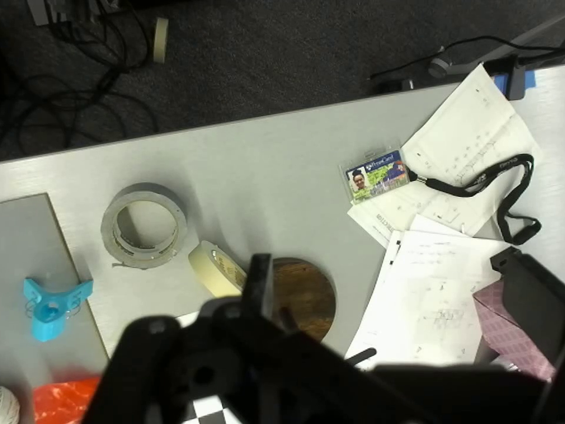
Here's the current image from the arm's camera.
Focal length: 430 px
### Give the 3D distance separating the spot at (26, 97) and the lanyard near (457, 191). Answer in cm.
107.8

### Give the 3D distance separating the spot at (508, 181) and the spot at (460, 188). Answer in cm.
10.5

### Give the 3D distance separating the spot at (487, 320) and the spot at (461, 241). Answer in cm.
15.0

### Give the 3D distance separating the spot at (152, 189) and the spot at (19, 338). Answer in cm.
28.1

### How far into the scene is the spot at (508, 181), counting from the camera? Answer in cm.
69.1

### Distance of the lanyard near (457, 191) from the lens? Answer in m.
0.651

